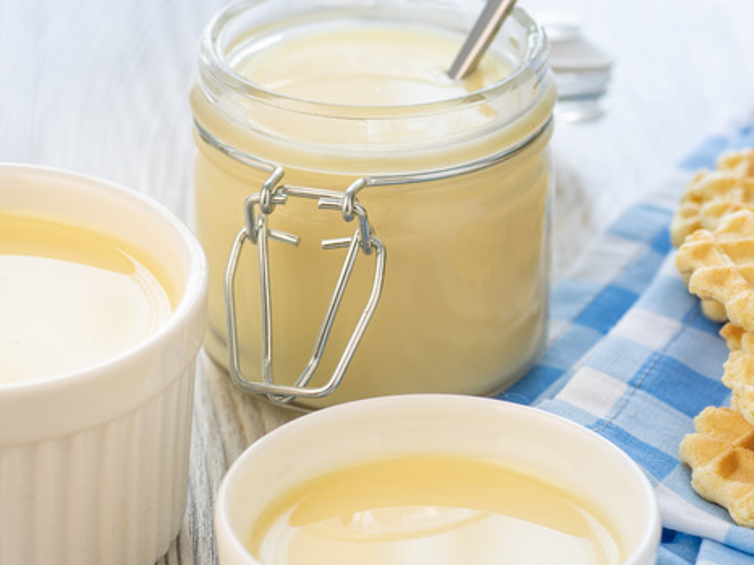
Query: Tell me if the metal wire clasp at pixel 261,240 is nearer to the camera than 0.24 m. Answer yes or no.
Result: no
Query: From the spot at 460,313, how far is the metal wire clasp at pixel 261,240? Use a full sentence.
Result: As the crow flies, the spot at 460,313 to the metal wire clasp at pixel 261,240 is 0.049 m.
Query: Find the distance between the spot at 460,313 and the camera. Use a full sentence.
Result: The range from the camera to the spot at 460,313 is 0.496 m.
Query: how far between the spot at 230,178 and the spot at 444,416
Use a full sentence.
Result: Taking depth into account, the spot at 230,178 and the spot at 444,416 are 0.082 m apart.
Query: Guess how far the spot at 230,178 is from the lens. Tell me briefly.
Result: The spot at 230,178 is at a depth of 0.491 m.
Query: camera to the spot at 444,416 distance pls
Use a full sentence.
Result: The z-distance from the camera to the spot at 444,416 is 0.445 m.
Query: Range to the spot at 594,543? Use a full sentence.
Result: The spot at 594,543 appears at a camera distance of 0.425 m.
